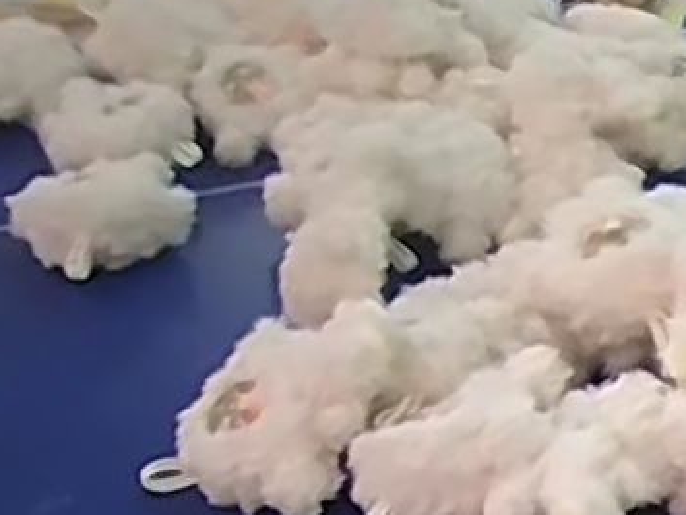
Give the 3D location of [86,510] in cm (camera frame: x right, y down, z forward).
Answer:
(-13.9, 13.7, 66.8)

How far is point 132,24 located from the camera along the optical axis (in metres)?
1.009

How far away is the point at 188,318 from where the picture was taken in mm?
786

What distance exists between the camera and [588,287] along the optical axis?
0.693 m

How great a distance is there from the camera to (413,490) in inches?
23.31

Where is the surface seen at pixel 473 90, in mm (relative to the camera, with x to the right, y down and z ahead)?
(103, -131, 964)

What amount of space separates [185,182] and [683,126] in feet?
1.287

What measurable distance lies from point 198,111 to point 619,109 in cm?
34.3

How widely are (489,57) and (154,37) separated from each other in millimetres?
276

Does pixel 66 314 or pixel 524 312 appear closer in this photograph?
pixel 524 312

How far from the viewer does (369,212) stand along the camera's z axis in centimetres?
74.3

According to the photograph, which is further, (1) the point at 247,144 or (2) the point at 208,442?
(1) the point at 247,144

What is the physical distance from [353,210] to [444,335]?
10.9cm

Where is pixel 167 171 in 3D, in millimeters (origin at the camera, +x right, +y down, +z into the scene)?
(-129, -63, 924)

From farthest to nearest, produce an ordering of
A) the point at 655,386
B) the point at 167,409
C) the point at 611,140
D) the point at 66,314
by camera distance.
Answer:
the point at 611,140
the point at 66,314
the point at 167,409
the point at 655,386

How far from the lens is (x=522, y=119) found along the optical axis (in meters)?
0.922

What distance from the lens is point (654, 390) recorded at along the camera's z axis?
0.613 m

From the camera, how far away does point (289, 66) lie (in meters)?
1.064

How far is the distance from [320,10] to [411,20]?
86 mm

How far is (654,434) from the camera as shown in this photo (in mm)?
596

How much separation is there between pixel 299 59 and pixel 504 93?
21.4 cm

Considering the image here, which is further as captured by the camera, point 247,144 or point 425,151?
point 247,144

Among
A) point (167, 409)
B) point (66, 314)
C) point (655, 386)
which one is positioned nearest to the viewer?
point (655, 386)
